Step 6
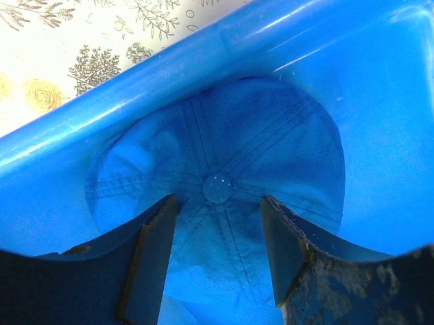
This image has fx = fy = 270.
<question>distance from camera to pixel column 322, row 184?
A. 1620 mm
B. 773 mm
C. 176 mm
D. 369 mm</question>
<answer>C</answer>
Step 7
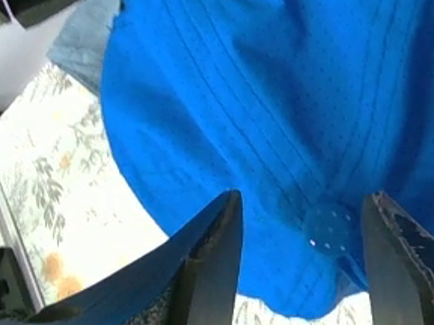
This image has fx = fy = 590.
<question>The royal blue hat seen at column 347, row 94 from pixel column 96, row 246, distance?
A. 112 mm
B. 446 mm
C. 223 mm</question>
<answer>B</answer>
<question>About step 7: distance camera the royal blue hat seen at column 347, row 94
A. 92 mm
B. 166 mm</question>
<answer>B</answer>
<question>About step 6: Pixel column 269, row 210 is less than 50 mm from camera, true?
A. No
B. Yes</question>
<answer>A</answer>
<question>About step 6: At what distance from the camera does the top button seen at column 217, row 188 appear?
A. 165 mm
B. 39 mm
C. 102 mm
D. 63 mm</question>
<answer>A</answer>
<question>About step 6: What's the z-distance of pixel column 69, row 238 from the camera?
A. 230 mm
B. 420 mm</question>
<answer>A</answer>
